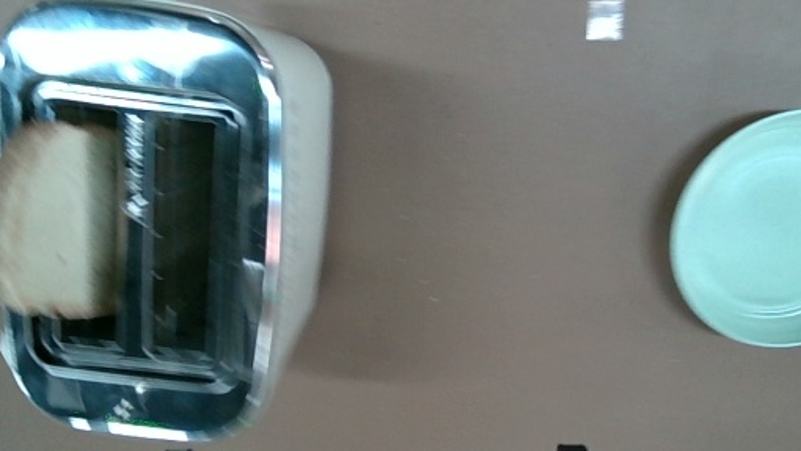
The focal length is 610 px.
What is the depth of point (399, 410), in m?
0.553
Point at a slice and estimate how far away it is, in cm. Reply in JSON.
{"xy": [44, 247], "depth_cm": 29.7}
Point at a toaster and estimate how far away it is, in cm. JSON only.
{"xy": [215, 102], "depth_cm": 30.8}
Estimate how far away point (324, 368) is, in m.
0.543
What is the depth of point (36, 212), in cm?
28.9
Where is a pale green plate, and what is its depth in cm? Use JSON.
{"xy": [795, 223], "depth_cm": 50.2}
